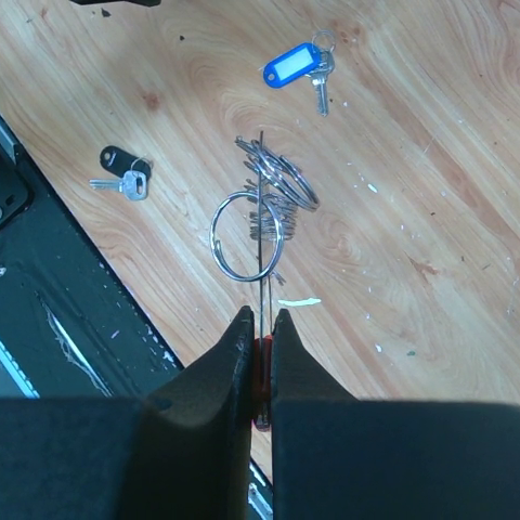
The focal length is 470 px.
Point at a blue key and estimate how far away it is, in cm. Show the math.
Pixel: (300, 60)
Endpoints: (264, 81), (319, 50)
Size in pixels = √((319 - 264)² + (81 - 50)²) = 63 px
Actual size ≈ 4.9 cm
Distance = focal length × actual size / size in pixels = 470 × 4.9 / 63 = 36.6 cm
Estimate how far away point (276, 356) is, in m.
0.10
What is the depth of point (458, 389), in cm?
35.7
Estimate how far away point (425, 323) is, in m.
0.36
